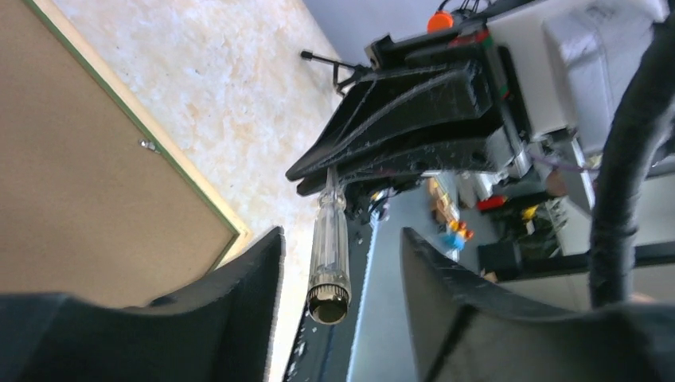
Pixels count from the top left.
Question: Could a parallel gripper set to 1.4 inches close around the handle? Reply YES or NO.
Answer: YES.

